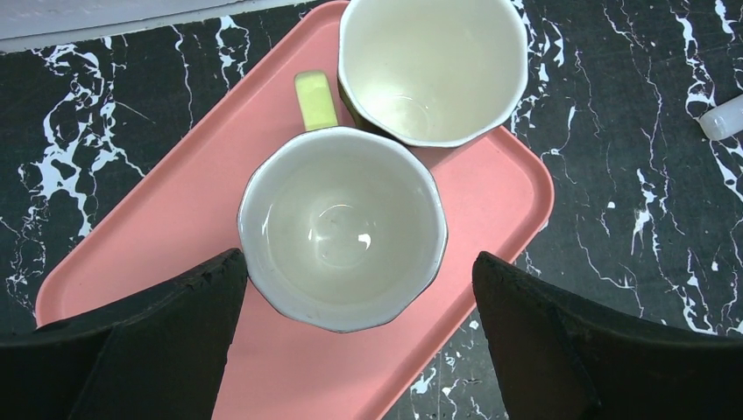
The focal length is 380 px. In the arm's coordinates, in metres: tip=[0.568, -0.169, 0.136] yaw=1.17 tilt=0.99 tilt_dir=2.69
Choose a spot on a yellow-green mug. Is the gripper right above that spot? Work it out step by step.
Yellow-green mug: at (343, 229)
Going straight down, the gripper lands at: (358, 258)
Error right in the picture ~ -0.006 m
Error up in the picture ~ 0.012 m
Picture right, in the arm's axes = (cos(yaw), sin(yaw)) = (cos(1.17), sin(1.17)) = (0.390, 0.921)
Picture up, in the arm's axes = (-sin(yaw), cos(yaw)) = (-0.921, 0.390)
Move = error right * picture right + error up * picture up = -0.006 * (0.390, 0.921) + 0.012 * (-0.921, 0.390) = (-0.013, -0.001) m
Goal = tip + move = (0.568, -0.169) + (-0.013, -0.001) = (0.555, -0.170) m
Length of the move = sqrt((-0.013)**2 + (-0.001)**2) = 0.013 m
Lined up (within 0.02 m)? 0.013 < 0.02, so yes
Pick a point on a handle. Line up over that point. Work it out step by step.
Handle: at (317, 101)
Going straight down, the gripper lands at: (358, 258)
Error right in the picture ~ -0.018 m
Error up in the picture ~ 0.068 m
Picture right, in the arm's axes = (cos(yaw), sin(yaw)) = (cos(1.17), sin(1.17)) = (0.390, 0.921)
Picture up, in the arm's axes = (-sin(yaw), cos(yaw)) = (-0.921, 0.390)
Move = error right * picture right + error up * picture up = -0.018 * (0.390, 0.921) + 0.068 * (-0.921, 0.390) = (-0.070, 0.010) m
Goal = tip + move = (0.568, -0.169) + (-0.070, 0.010) = (0.498, -0.159) m
Length of the move = sqrt((-0.070)**2 + 0.010**2) = 0.071 m
Already lined up (within 0.02 m)? 0.071 >= 0.02, so no
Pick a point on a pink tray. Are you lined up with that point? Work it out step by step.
Pink tray: at (158, 236)
Going straight down, the gripper lands at: (358, 258)
Error right in the picture ~ -0.130 m
Error up in the picture ~ 0.014 m
Picture right, in the arm's axes = (cos(yaw), sin(yaw)) = (cos(1.17), sin(1.17)) = (0.390, 0.921)
Picture up, in the arm's axes = (-sin(yaw), cos(yaw)) = (-0.921, 0.390)
Move = error right * picture right + error up * picture up = -0.130 * (0.390, 0.921) + 0.014 * (-0.921, 0.390) = (-0.064, -0.114) m
Goal = tip + move = (0.568, -0.169) + (-0.064, -0.114) = (0.504, -0.283) m
Length of the move = sqrt((-0.064)**2 + (-0.114)**2) = 0.131 m
Lined up (within 0.02 m)? 0.131 >= 0.02, so no
